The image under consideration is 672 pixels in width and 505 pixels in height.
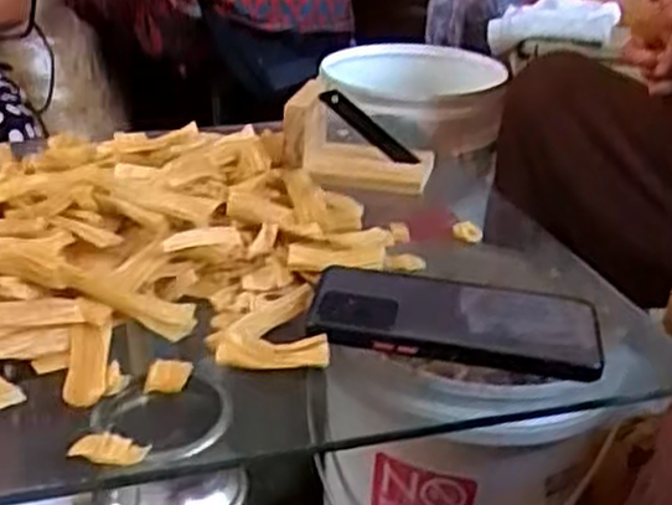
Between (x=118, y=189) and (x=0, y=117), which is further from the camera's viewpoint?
(x=0, y=117)

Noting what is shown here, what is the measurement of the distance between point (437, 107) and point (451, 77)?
8.8cm

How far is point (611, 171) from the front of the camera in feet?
2.944

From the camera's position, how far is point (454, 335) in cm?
51.8

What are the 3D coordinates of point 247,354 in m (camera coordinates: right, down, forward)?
(-0.048, 0.056, 0.511)

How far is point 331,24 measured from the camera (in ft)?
5.685

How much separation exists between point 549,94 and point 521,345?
0.513 m

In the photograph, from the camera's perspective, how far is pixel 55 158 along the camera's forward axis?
694mm

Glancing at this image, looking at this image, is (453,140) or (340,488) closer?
(340,488)

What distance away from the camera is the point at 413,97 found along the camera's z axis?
4.256 feet

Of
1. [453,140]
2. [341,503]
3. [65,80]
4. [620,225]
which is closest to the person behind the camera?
[341,503]

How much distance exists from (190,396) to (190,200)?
0.157 m

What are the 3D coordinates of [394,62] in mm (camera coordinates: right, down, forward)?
(89, -288, 1436)

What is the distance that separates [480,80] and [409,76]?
0.127 meters

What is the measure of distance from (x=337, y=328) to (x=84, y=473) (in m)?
0.156

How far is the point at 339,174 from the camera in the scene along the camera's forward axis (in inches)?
29.21

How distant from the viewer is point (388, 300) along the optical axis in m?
0.540

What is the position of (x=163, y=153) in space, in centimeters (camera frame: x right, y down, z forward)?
(-12.7, -7.3, 68.6)

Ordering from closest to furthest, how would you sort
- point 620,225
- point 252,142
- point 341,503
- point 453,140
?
point 252,142
point 341,503
point 620,225
point 453,140

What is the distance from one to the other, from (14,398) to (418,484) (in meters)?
0.368

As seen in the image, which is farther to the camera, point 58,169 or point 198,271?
point 58,169

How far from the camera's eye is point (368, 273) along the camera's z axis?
0.584m

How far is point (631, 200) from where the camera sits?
0.887 meters
